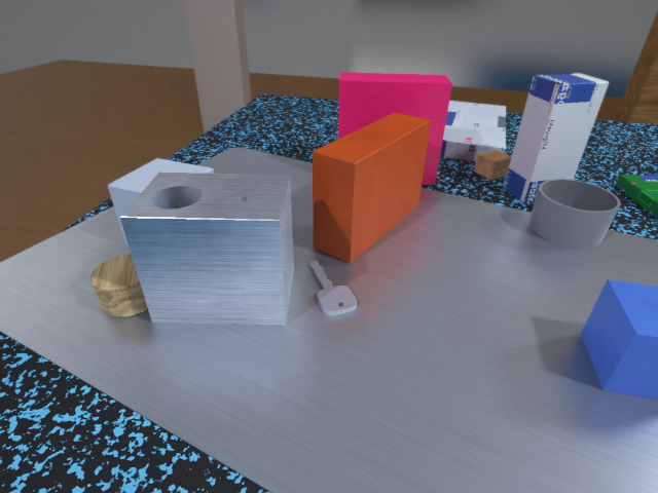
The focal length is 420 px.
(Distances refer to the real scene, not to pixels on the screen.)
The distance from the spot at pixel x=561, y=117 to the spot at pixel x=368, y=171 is 19.4 centimetres.
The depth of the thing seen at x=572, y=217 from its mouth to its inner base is 2.9 centimetres.
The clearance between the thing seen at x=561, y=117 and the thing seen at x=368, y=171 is 10.1 centimetres.
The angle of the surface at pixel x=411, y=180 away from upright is 0 deg.
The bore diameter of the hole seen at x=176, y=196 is 2.8 centimetres.
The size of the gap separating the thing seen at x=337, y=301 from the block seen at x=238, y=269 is 1.2 centimetres.
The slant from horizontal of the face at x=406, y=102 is 90 deg.
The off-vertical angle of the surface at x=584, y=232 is 3 deg.
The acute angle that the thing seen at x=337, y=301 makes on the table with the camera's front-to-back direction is 22 deg.
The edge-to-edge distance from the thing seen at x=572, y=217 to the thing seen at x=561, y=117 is 2.1 centimetres.
